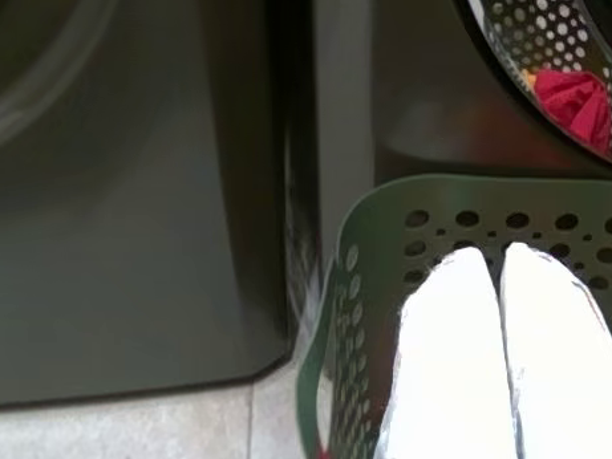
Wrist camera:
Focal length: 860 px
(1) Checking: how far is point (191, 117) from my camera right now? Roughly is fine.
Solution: About 65 centimeters.
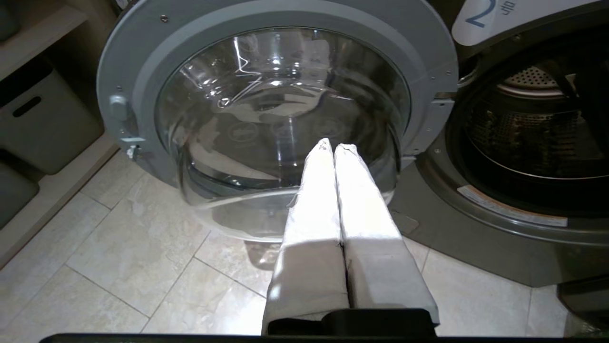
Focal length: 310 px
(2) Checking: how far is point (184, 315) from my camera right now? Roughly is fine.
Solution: About 92 centimeters.
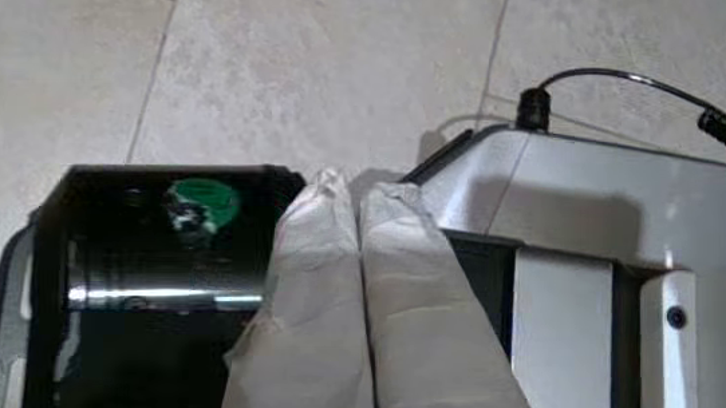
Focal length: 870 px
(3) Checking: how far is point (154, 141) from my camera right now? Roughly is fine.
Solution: About 88 centimeters.
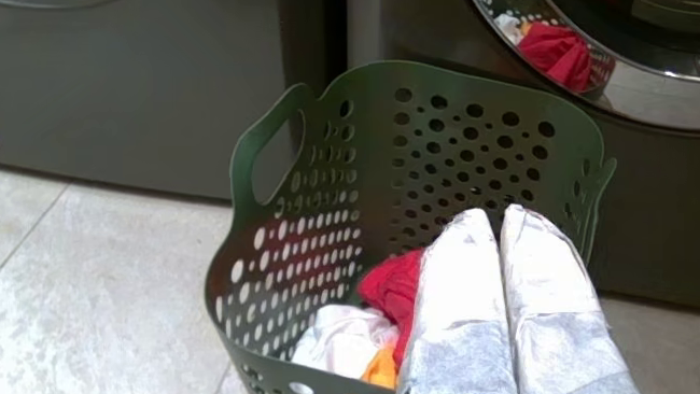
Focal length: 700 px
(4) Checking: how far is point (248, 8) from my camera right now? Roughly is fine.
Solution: About 79 centimeters.
